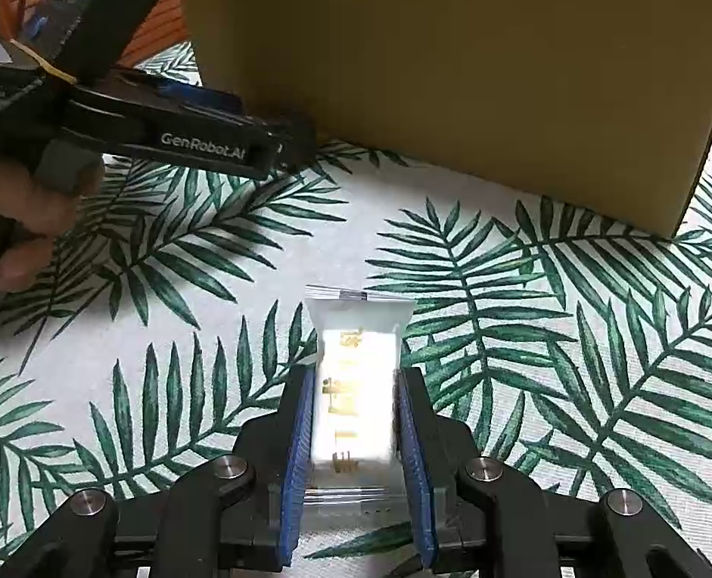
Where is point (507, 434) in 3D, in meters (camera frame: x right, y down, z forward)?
(0.047, 0.045, 0.134)

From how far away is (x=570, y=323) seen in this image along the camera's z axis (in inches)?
6.23

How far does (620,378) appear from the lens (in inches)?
5.55

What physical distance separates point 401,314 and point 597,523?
7.8cm

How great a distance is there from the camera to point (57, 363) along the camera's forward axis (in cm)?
16.5

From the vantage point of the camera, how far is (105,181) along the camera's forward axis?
0.857 ft

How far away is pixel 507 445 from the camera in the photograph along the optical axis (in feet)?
0.432

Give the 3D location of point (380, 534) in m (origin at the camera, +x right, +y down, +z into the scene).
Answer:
(0.007, 0.069, 0.117)

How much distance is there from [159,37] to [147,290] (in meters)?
0.876

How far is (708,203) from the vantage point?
0.200m

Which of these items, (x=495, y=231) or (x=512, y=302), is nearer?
(x=512, y=302)

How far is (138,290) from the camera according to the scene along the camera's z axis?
190 millimetres

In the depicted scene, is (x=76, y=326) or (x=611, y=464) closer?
(x=611, y=464)

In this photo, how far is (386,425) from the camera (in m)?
0.114

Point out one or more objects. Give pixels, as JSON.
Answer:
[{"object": "clear-wrapped white snack", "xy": [354, 393]}]

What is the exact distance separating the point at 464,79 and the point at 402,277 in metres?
0.094

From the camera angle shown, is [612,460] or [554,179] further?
[554,179]

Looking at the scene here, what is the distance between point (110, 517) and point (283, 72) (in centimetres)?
24.4
